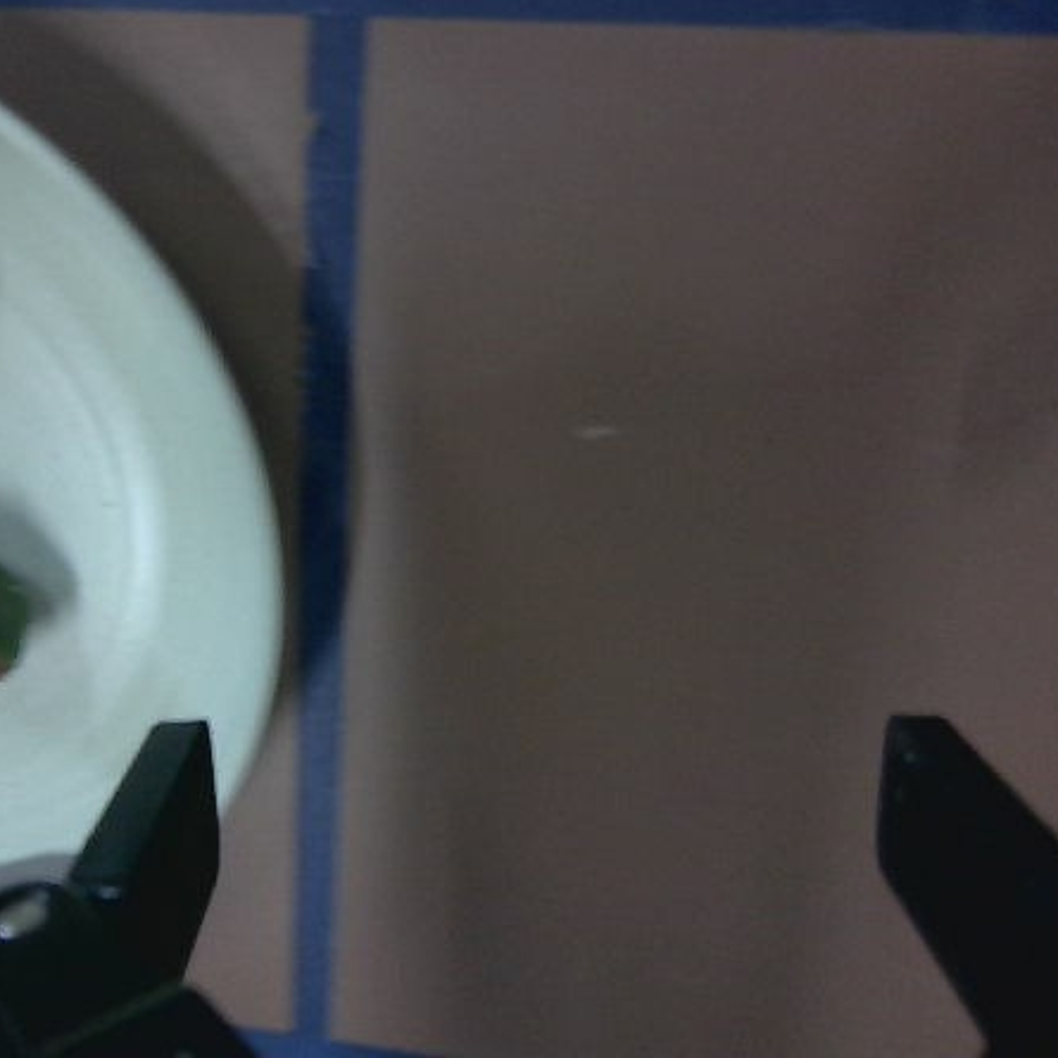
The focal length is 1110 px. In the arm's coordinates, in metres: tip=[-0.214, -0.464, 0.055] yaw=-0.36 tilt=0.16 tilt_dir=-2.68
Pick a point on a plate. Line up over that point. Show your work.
Plate: pixel (112, 464)
Going straight down, the gripper lands at: (561, 594)
Error right in the image ~ -0.082 m
Error up in the image ~ 0.027 m
Image right, in the arm's axes = (cos(yaw), sin(yaw)) = (cos(-0.36), sin(-0.36)) = (0.936, -0.352)
Image up, in the arm's axes = (-sin(yaw), cos(yaw)) = (0.352, 0.936)
Move = error right * image right + error up * image up = -0.082 * (0.936, -0.352) + 0.027 * (0.352, 0.936) = (-0.067, 0.054) m
Goal = tip + move = (-0.214, -0.464) + (-0.067, 0.054) = (-0.281, -0.410) m
Distance to move = sqrt((-0.067)**2 + 0.054**2) = 0.086 m
Already lined up (within 0.02 m)? 0.086 >= 0.02, so no
